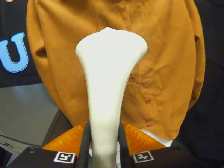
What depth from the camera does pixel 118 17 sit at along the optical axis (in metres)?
0.219

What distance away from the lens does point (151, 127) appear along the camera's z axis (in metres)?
0.340

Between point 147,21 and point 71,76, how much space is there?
0.222 metres

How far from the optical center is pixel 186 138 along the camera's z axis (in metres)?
0.773

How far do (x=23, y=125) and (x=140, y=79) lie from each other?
0.329 metres

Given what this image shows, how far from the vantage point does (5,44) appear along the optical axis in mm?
651

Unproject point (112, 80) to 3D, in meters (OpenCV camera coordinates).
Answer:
(0.000, -0.004, 0.125)

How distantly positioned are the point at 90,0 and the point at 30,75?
885 millimetres

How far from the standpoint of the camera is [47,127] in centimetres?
24.2

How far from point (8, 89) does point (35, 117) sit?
0.357m

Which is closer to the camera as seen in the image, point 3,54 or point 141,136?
point 141,136

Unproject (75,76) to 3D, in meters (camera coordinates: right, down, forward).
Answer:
(-0.084, -0.019, 0.275)

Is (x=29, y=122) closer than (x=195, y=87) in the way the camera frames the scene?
Yes

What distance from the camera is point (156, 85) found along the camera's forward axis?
0.289m

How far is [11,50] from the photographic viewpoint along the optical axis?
693 millimetres

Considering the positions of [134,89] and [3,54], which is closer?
[134,89]

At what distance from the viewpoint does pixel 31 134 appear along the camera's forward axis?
21.7cm
